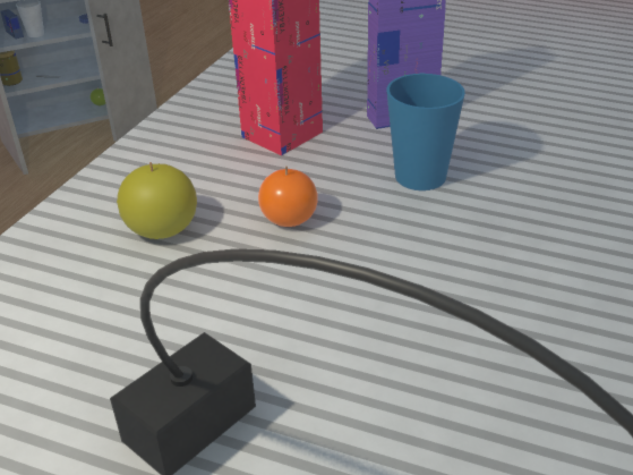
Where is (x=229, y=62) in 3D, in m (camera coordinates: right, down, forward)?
(-0.133, -0.267, 1.203)

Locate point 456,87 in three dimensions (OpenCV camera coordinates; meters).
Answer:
(0.160, -0.171, 0.879)

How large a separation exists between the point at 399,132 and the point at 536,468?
41.1 centimetres

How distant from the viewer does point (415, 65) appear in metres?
0.99

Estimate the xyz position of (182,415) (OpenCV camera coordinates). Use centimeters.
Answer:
(-9.8, 13.1, 58.7)

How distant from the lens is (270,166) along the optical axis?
96.2cm

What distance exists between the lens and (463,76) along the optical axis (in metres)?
1.15

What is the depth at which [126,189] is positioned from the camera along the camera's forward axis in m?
0.81

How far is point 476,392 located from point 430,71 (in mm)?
487

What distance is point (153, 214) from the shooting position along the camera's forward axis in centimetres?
80.3

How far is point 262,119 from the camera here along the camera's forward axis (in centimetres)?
97.1

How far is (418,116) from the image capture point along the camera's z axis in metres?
0.84

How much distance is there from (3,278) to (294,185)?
30.4 centimetres

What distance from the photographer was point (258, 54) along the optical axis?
3.010 feet

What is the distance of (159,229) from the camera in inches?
32.05

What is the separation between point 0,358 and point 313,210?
13.10 inches
